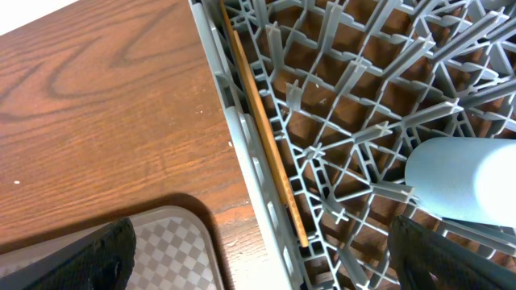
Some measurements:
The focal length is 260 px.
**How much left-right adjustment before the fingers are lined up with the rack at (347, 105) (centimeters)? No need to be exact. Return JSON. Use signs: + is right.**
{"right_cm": 10}

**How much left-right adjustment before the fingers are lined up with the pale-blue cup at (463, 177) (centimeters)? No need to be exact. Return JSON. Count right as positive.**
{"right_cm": 14}

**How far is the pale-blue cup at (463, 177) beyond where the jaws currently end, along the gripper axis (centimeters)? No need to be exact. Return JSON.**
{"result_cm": 8}

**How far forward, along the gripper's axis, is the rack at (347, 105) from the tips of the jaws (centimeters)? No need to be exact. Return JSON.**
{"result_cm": 21}

